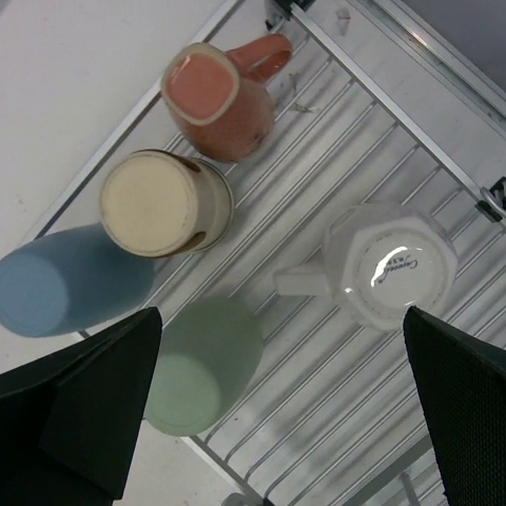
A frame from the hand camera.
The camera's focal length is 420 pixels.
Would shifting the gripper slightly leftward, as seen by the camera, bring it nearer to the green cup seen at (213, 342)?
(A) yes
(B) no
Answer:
A
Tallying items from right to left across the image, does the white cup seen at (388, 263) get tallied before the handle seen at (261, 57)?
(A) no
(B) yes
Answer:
B
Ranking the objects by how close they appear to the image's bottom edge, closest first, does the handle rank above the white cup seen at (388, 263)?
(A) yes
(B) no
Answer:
B
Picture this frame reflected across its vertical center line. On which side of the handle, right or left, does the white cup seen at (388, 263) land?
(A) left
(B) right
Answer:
A
